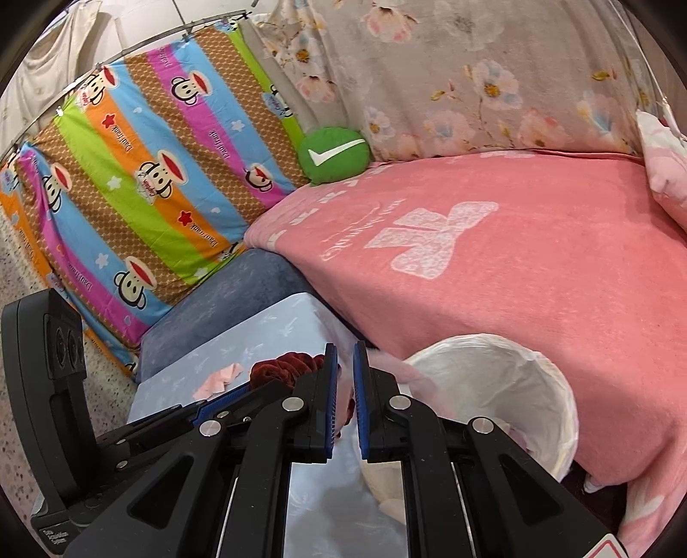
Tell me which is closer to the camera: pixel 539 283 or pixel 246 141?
pixel 539 283

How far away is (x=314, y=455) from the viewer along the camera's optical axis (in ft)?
0.212

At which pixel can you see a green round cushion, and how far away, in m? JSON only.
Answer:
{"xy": [335, 155], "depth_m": 1.149}

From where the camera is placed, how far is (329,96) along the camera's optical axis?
100.3cm

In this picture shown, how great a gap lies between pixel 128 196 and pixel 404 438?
1.181m

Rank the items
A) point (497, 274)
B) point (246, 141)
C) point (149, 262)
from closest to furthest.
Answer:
point (497, 274) → point (149, 262) → point (246, 141)

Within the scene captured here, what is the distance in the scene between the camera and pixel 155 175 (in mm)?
796

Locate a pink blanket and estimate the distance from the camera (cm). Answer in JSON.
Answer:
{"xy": [515, 279], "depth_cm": 32.5}

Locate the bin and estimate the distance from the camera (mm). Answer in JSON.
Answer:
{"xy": [553, 378], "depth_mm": 218}

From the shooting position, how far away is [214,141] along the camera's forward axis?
0.916m

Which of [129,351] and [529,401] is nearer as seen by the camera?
[529,401]

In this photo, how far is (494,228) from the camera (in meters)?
0.429

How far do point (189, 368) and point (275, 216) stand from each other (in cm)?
75.1

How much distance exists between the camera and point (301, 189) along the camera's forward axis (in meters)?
1.244

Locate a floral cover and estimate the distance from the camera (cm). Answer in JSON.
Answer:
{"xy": [450, 86], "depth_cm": 62.9}

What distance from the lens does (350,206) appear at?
83.0cm

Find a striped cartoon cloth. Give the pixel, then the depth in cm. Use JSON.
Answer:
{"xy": [142, 172], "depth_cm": 75.5}

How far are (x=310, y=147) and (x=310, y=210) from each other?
17.76 inches

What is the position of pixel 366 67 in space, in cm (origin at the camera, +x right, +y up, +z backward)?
(8.0, 85.5, -76.3)

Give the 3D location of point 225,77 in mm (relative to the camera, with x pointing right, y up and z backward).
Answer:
(-554, 973, -842)

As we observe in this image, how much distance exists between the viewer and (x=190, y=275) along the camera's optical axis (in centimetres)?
103.3
